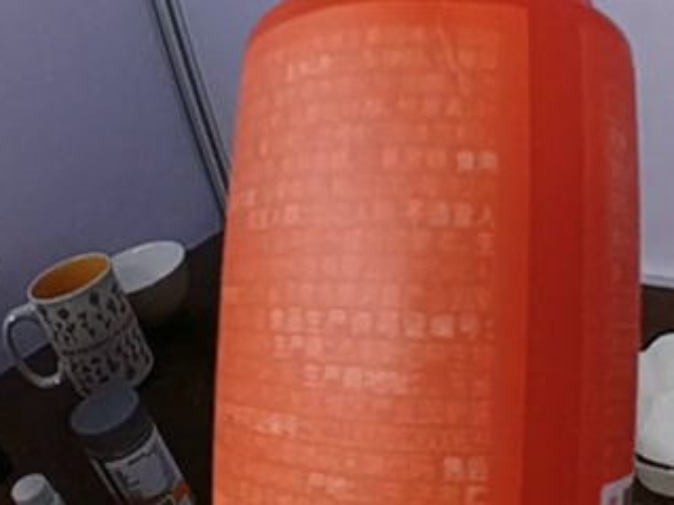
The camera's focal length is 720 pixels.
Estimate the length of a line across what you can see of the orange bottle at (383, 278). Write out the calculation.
Actual size ~ 4.6 cm
Edges: (224, 272), (636, 289)
Apparent size = sqrt((636 - 224)**2 + (289 - 272)**2) = 412 px
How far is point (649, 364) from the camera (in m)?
0.46
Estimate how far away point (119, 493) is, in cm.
42.7
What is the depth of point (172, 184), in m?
0.96
